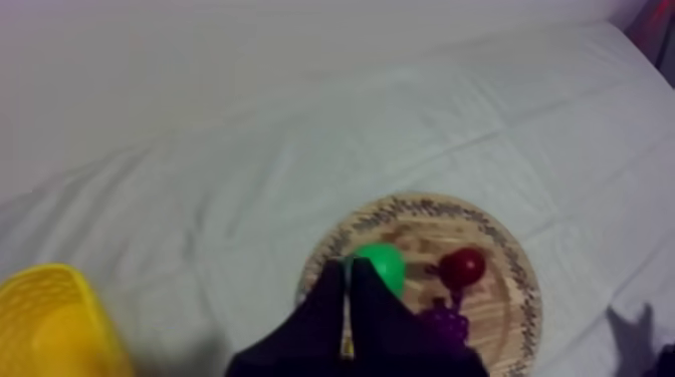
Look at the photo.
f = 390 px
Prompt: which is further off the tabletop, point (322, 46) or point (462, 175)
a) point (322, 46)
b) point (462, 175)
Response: a) point (322, 46)

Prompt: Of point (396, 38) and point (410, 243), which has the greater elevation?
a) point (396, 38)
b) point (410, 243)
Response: a) point (396, 38)

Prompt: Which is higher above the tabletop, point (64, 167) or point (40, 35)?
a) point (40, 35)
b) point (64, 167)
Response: a) point (40, 35)

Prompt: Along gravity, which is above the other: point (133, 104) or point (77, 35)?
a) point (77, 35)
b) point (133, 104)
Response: a) point (77, 35)

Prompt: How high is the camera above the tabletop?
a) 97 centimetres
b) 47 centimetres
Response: b) 47 centimetres

